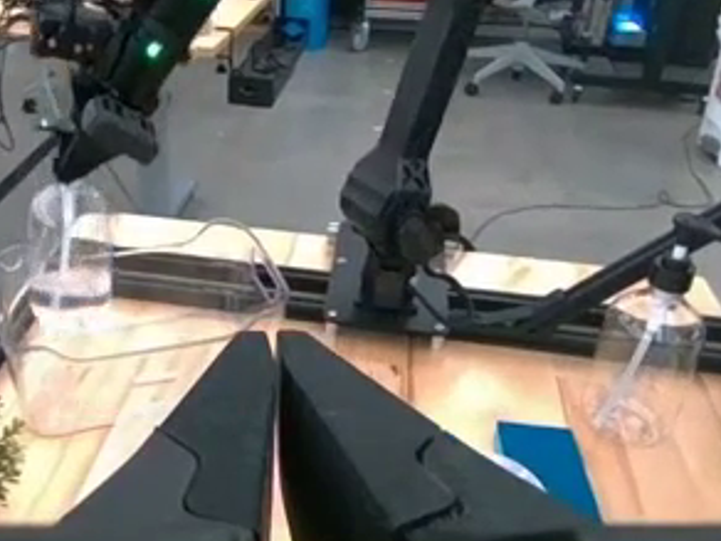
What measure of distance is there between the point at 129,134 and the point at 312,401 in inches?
19.78

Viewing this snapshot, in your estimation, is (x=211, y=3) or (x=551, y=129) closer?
(x=211, y=3)

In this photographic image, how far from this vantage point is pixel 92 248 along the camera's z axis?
2.118 ft

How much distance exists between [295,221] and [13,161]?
1.20 meters

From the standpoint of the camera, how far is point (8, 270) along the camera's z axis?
696 mm

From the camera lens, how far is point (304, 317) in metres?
0.86

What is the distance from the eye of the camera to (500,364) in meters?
0.83

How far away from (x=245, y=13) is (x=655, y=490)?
5.860 feet

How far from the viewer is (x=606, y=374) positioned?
0.78 meters

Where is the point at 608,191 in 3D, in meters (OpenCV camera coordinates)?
(0.896, -0.298, 3.183)

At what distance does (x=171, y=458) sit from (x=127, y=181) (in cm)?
290.8

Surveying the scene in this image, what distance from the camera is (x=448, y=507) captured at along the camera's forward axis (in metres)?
0.07

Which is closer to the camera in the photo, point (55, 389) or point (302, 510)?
point (302, 510)

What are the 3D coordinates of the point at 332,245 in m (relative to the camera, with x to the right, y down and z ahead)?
(-0.038, -0.030, 0.974)

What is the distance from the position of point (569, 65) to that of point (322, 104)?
1200mm

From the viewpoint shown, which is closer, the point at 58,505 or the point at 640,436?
the point at 58,505

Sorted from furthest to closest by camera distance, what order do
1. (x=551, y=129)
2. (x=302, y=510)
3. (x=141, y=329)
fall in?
1. (x=551, y=129)
2. (x=141, y=329)
3. (x=302, y=510)

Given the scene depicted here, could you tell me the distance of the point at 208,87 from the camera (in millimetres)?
3815

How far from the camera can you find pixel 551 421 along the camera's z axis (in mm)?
764

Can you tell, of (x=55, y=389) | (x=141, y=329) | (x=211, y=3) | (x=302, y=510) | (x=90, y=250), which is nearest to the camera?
(x=302, y=510)

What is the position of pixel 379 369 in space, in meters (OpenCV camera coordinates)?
(0.014, 0.095, 0.799)

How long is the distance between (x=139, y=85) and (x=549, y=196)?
2664mm

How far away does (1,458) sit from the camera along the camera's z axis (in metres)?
0.47
